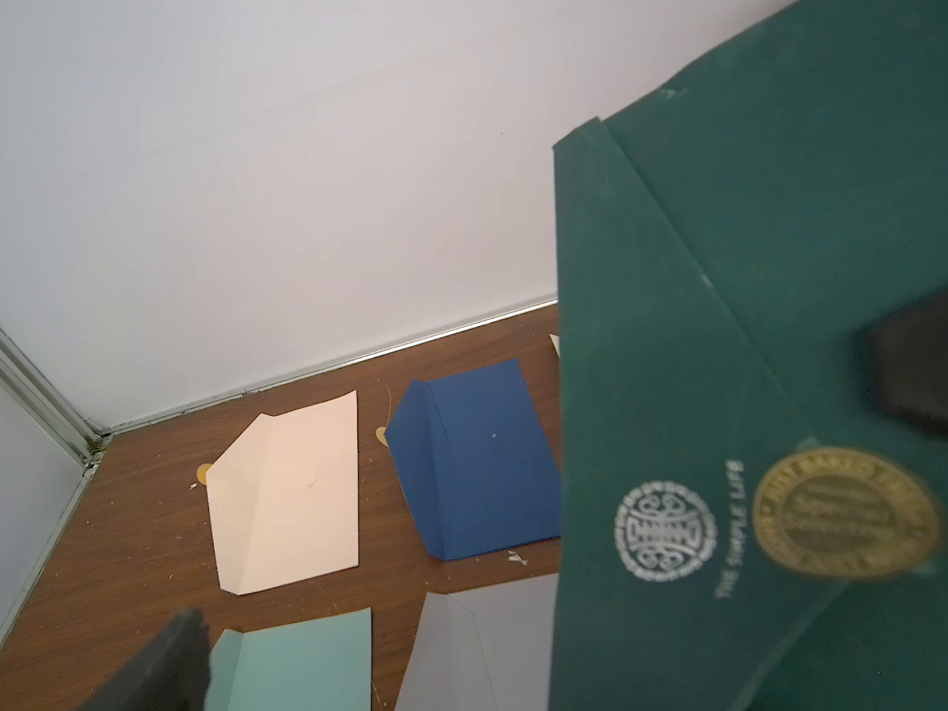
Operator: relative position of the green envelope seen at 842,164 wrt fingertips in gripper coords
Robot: right: 89 mm, up: 78 mm, forward: 39 mm
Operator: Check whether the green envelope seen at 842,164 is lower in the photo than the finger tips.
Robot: no
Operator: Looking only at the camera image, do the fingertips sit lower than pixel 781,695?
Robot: no
